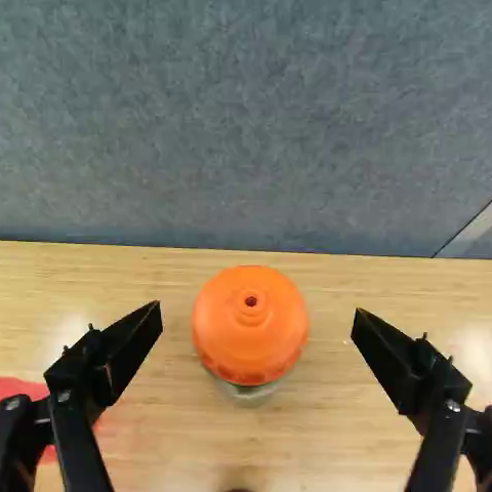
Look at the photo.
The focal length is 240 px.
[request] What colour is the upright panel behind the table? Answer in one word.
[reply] Grey
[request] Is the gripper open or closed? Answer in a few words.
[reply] It is open.
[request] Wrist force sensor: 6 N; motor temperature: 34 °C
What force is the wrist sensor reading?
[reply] The wrist force sensor reads 6 N.
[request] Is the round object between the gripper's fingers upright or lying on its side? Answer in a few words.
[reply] It is upright.
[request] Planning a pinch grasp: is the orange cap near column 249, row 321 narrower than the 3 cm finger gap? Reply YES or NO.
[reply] NO
